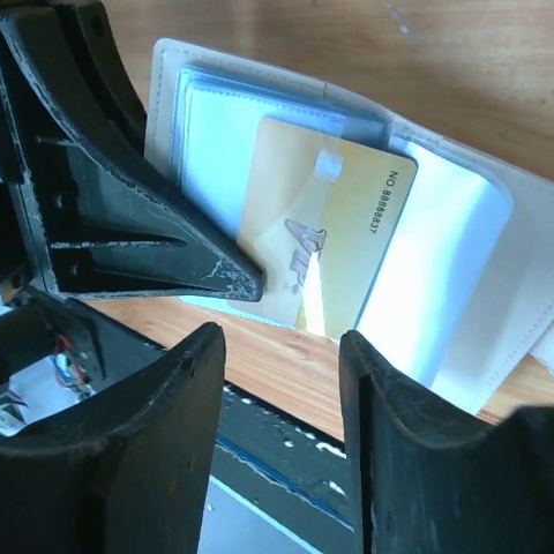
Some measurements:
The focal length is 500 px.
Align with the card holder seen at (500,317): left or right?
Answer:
The answer is right.
